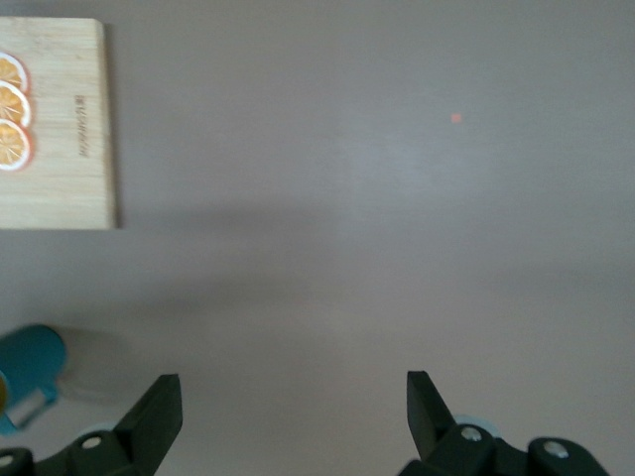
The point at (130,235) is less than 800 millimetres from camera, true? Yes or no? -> yes
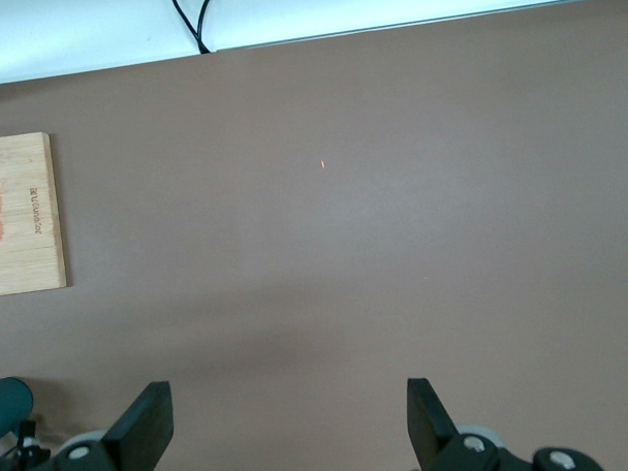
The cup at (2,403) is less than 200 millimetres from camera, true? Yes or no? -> no
